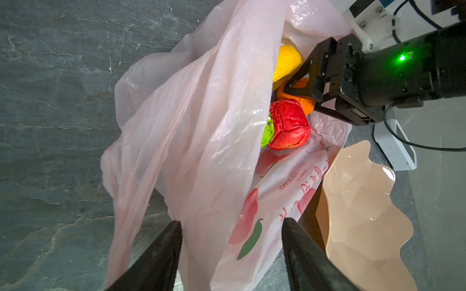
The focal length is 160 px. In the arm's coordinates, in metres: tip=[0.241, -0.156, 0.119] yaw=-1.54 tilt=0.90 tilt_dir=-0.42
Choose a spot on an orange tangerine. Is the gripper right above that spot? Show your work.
Orange tangerine: pixel (310, 107)
Where the gripper would land: (184, 214)
Gap right in the image ~ 0.145 m
Gap up in the image ~ 0.129 m
Image right, in the arm's axes = (cos(yaw), sin(yaw)) = (cos(-1.54), sin(-1.54)) = (0.031, -1.000)
Image up, in the arm's axes = (-sin(yaw), cos(yaw)) = (1.000, 0.031)
Move = gap right * image right + gap up * image up = 0.145 * (0.031, -1.000) + 0.129 * (1.000, 0.031) = (0.133, -0.141) m
Target = tip + move = (0.241, -0.156) + (0.133, -0.141) = (0.374, -0.297) m
Distance to move = sqrt(0.133**2 + (-0.141)**2) = 0.194 m
Lined up (within 0.02 m)? 0.194 >= 0.02, so no
